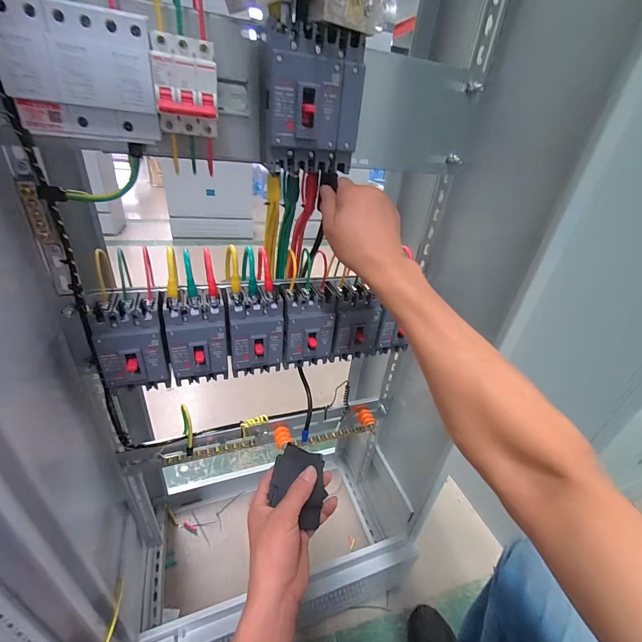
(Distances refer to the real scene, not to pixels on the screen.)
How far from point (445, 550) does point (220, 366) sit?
83.9 centimetres

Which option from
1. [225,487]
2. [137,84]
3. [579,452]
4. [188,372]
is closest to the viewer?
[579,452]

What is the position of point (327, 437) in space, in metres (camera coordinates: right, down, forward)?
(0.014, 0.249, 0.690)

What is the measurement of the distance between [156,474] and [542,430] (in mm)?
883

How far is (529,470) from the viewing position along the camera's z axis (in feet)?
0.885

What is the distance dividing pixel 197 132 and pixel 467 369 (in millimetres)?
358

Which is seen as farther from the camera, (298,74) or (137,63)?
(298,74)

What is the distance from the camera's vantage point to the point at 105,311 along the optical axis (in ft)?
1.290

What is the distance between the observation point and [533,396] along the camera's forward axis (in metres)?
0.280

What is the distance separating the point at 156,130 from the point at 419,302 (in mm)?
310

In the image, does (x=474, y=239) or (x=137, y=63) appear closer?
(x=137, y=63)

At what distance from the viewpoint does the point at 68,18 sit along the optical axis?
0.862ft

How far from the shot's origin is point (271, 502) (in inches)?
15.18

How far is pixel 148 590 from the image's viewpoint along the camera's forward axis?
0.729m

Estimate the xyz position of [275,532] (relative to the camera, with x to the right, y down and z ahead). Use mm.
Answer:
(-48, 223, 342)

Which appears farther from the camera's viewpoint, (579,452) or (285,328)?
(285,328)

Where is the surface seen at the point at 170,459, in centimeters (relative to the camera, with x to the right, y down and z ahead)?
(-28.4, 26.1, 61.1)

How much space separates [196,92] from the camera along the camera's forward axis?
298mm

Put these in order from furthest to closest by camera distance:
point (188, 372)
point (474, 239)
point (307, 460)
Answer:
point (474, 239) → point (188, 372) → point (307, 460)

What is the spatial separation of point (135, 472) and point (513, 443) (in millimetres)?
631

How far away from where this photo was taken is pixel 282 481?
396 millimetres

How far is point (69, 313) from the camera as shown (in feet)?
1.348

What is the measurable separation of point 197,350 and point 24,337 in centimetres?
19.3
